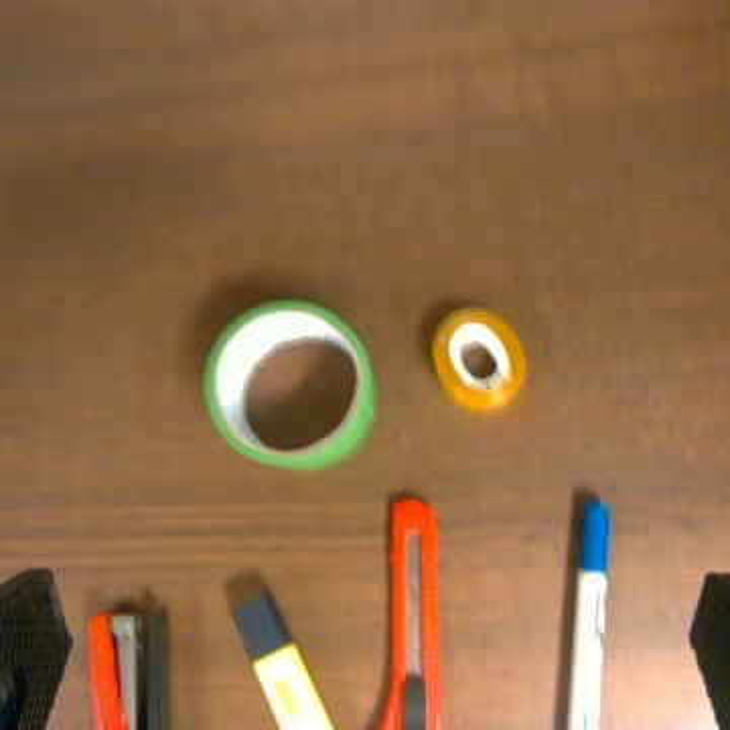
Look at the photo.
Query: If you walked around to the far side and faced the camera, would the blue-and-white pen near (589,605) be on your left or right relative to the yellow highlighter near (270,647)?
A) right B) left
Result: B
Query: Interpolating halfway from the blue-and-white pen near (589,605) toward the yellow highlighter near (270,647), is the new point to the left or right of where you started?
A) right B) left
Result: B
